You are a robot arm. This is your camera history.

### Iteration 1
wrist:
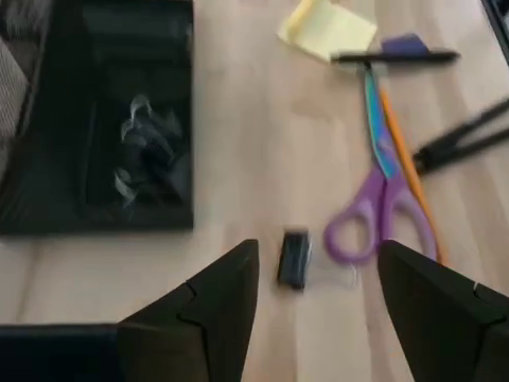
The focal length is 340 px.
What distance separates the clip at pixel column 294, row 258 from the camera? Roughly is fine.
The camera is 21 cm from the clip at pixel column 294, row 258.
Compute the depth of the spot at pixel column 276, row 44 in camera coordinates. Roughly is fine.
It's about 31 cm away.
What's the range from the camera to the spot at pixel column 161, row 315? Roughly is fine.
Approximately 6 cm.
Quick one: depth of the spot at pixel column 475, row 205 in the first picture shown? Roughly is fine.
Somewhere near 25 cm.

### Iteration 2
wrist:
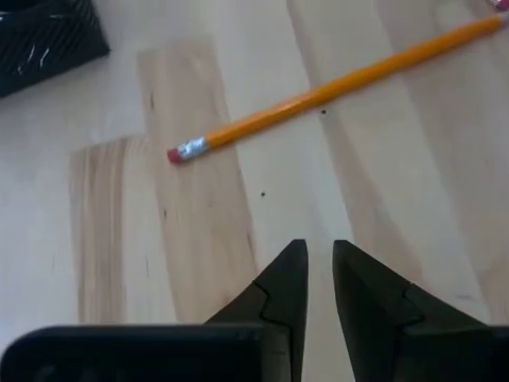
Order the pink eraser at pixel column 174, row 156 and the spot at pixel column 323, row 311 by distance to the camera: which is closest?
The spot at pixel column 323, row 311 is nearer the lens.

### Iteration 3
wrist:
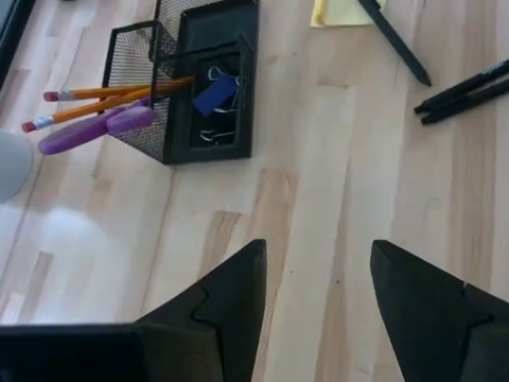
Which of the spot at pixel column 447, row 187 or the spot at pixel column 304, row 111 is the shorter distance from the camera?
Pretty sure it's the spot at pixel column 447, row 187.

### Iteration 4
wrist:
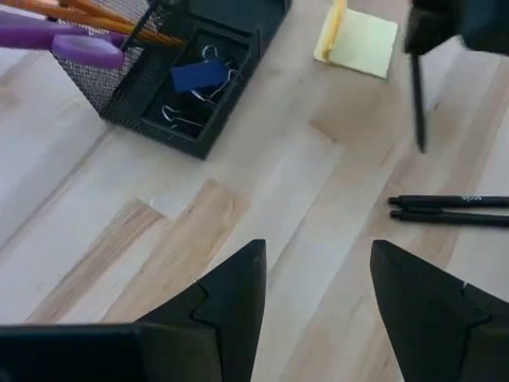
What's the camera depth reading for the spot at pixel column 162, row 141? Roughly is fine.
Maybe 30 cm.
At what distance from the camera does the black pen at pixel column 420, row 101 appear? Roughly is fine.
About 33 cm from the camera.
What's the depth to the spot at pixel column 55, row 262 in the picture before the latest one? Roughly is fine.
It's 40 cm away.

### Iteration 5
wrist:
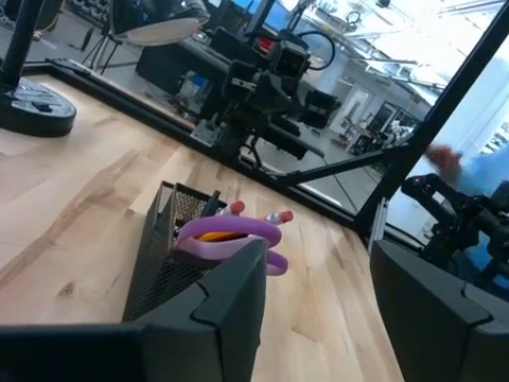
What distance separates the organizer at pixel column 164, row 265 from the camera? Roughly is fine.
It's about 25 cm away.
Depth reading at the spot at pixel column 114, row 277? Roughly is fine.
29 cm or so.
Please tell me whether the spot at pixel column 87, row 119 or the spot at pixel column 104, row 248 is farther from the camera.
Farther: the spot at pixel column 87, row 119
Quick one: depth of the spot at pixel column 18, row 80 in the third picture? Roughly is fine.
That's 54 cm.
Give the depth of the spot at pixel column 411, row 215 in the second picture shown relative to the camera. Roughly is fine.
Somewhere near 15 cm.
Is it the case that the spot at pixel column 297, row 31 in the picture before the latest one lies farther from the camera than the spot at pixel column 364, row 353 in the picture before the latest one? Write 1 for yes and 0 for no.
1
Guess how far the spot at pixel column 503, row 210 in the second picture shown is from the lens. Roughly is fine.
14 cm from the camera.
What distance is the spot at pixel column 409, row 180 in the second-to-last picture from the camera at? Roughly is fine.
Looks like 30 cm.
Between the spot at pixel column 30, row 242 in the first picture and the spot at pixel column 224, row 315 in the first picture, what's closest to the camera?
the spot at pixel column 224, row 315 in the first picture
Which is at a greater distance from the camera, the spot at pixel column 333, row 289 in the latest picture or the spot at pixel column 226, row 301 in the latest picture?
It would be the spot at pixel column 333, row 289 in the latest picture.
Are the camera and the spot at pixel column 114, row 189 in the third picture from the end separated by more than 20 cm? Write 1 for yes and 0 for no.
1
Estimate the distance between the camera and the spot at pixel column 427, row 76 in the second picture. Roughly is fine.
17 cm, roughly.
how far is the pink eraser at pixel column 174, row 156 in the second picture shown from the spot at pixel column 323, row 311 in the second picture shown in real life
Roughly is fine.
Roughly 10 cm.
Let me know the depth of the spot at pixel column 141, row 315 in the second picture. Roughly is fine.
16 cm from the camera.
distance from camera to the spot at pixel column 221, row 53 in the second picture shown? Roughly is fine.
Roughly 19 cm from the viewpoint.
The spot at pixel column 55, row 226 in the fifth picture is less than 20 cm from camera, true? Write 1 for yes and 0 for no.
0
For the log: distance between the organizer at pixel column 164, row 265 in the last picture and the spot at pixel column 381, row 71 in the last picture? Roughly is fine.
Roughly 405 cm in a straight line.
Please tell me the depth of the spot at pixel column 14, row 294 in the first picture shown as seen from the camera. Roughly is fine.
19 cm.
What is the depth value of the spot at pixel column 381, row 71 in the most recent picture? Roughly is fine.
The depth is 375 cm.
